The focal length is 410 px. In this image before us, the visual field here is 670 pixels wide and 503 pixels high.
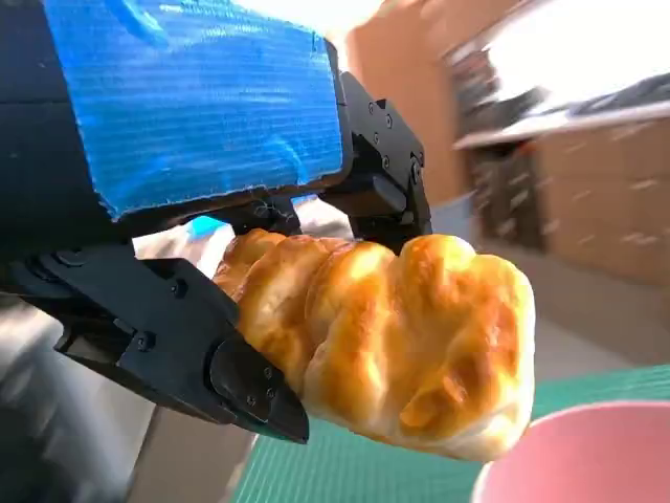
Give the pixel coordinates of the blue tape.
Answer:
(199, 94)

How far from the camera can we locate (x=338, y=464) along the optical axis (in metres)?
0.392

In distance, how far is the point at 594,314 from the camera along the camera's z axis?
1922mm

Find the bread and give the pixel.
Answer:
(388, 342)

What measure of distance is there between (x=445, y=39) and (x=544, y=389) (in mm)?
3326

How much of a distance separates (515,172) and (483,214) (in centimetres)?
56.7

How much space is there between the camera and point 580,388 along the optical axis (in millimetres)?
416

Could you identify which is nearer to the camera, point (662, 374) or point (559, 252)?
point (662, 374)

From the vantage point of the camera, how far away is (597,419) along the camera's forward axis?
263 mm

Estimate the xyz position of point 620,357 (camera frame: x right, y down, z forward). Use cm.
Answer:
(111.2, 40.2, 157.7)

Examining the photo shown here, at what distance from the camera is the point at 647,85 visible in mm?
1943

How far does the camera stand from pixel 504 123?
2.912 meters

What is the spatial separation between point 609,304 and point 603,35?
4.504 feet

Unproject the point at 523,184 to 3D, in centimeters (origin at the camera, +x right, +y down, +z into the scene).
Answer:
(126.5, -46.0, 271.5)

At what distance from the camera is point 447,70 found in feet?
10.836

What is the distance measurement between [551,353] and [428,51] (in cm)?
261.4

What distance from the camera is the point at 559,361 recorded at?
1655mm

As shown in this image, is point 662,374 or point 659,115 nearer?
point 662,374

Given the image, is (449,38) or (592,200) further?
(449,38)
